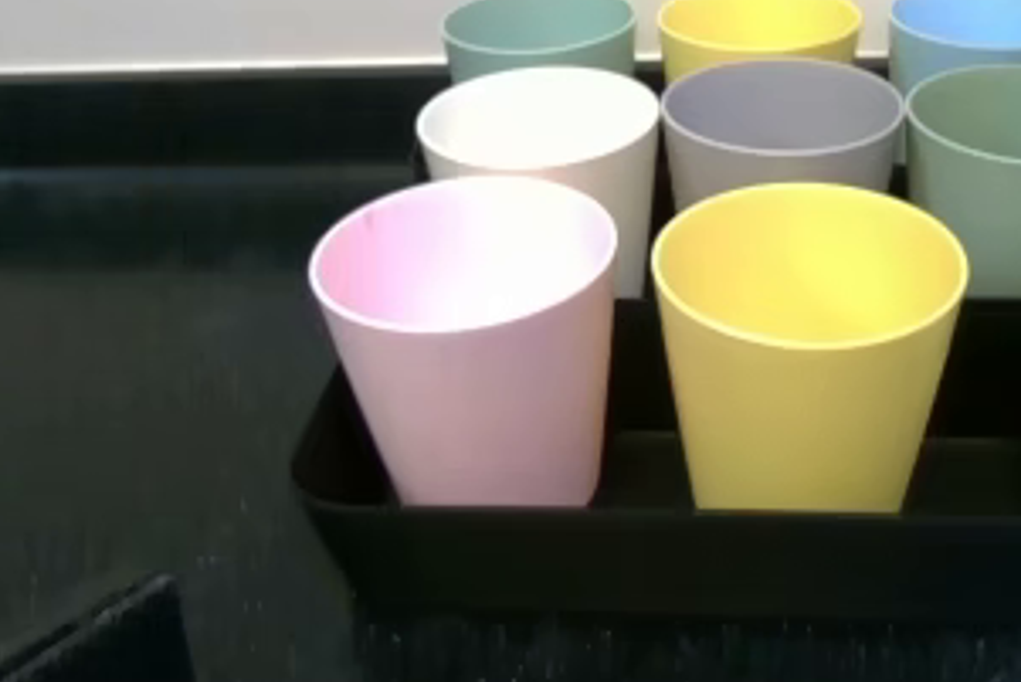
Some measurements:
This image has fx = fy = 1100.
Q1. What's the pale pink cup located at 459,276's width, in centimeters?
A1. The pale pink cup located at 459,276: about 6.6 cm.

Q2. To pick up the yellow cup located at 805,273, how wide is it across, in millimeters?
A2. That'd be about 63 mm.

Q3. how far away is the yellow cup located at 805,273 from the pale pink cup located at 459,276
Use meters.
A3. I get 0.094 m.

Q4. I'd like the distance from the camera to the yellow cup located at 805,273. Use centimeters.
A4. 30.1 cm from the camera.

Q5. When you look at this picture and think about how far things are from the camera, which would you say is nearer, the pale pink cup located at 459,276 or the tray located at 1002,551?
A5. It's the tray.

